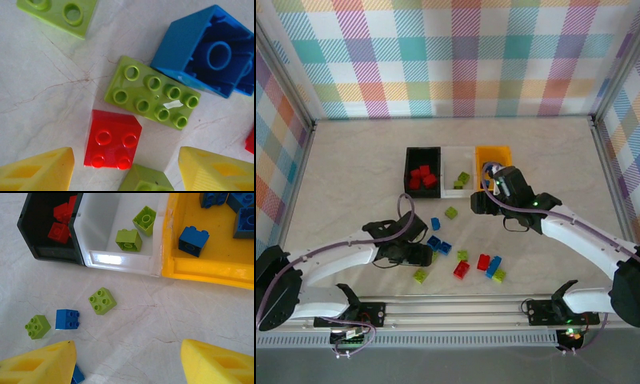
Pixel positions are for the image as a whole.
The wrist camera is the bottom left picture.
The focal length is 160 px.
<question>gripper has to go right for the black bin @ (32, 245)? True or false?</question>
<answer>False</answer>
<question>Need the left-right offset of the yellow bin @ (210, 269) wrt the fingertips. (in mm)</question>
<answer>94 mm right</answer>
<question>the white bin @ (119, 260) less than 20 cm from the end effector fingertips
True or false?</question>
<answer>True</answer>
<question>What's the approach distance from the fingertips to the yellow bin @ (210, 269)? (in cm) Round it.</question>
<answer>Approx. 10 cm</answer>
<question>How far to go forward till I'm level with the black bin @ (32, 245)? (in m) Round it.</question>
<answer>Approx. 0.22 m</answer>
